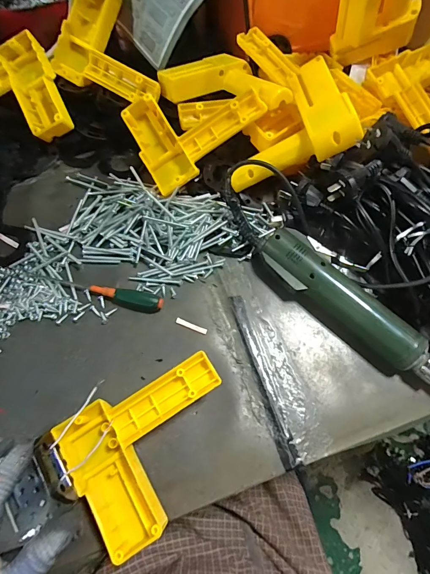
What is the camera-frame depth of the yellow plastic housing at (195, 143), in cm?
38.9
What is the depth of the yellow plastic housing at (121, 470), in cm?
29.2
